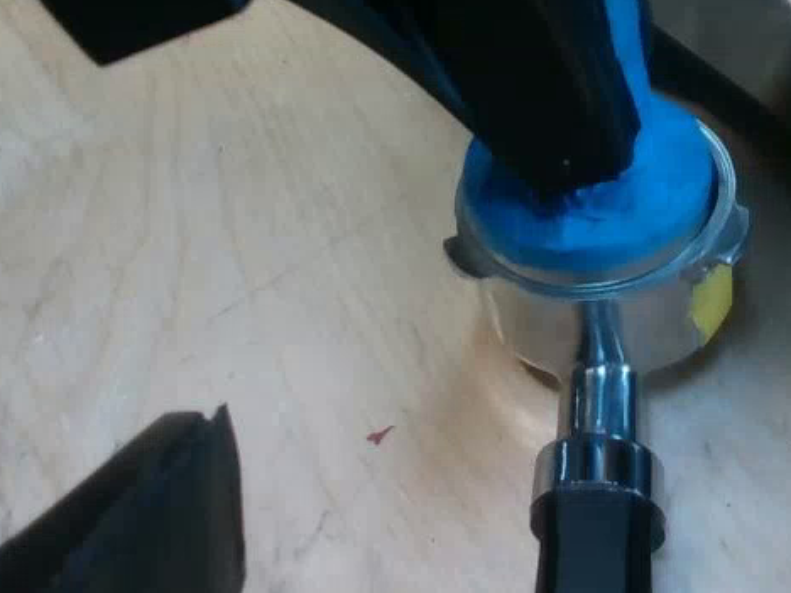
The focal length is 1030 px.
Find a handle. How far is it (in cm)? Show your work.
Location: (599, 534)
Edges: (541, 550), (653, 550)
Apparent span = 653 - 541 = 112 px
True span ≈ 2.0 cm
Distance = focal length * true span / apparent span = 1030 * 2.0 / 112 = 18.4 cm
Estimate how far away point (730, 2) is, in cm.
24.4
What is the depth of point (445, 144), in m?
0.28
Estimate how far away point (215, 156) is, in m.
0.29
